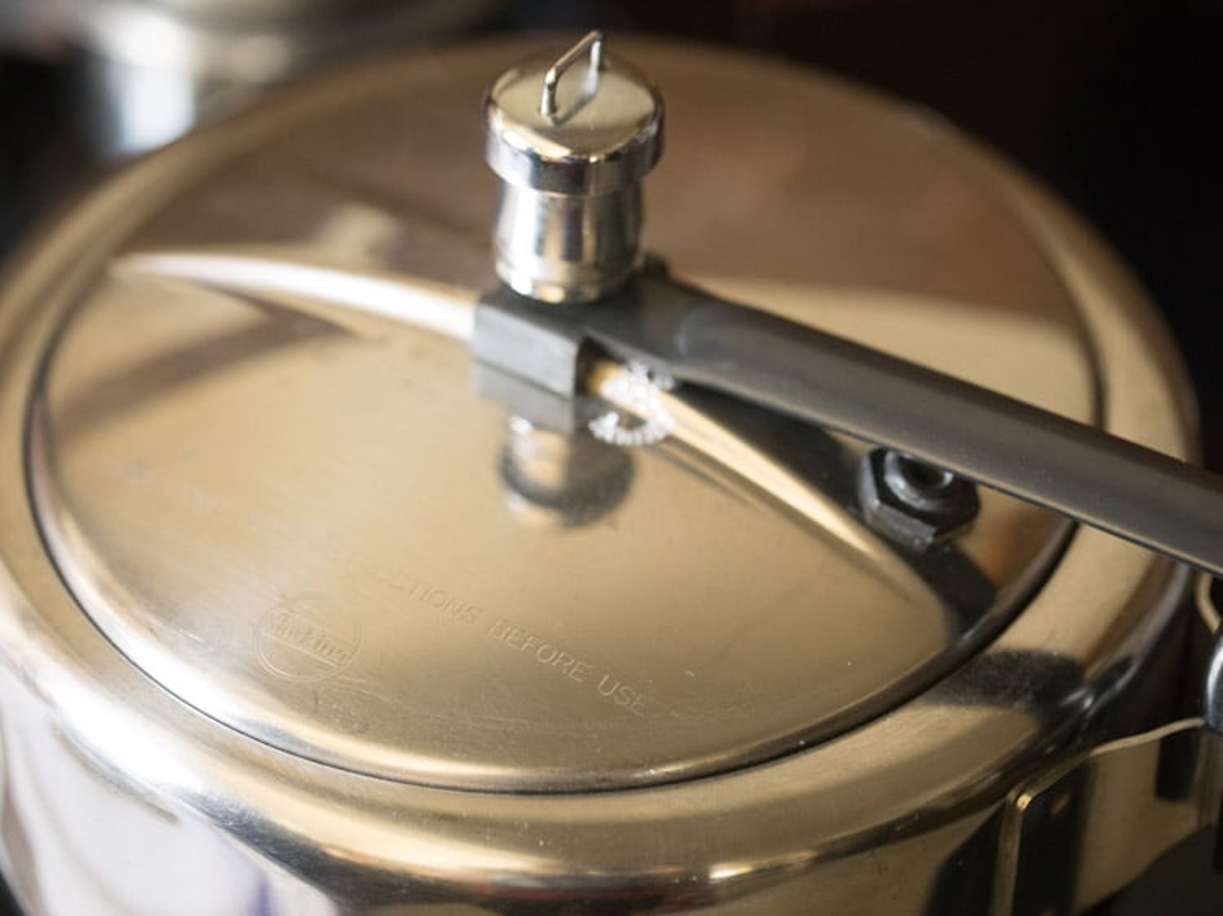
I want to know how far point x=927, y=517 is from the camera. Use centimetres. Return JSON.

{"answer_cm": 41.2}

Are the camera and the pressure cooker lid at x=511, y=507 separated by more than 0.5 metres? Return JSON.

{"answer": false}

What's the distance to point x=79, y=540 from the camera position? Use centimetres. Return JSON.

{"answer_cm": 41.4}

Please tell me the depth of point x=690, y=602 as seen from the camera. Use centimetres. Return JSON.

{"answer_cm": 40.2}

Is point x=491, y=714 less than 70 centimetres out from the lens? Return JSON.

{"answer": true}

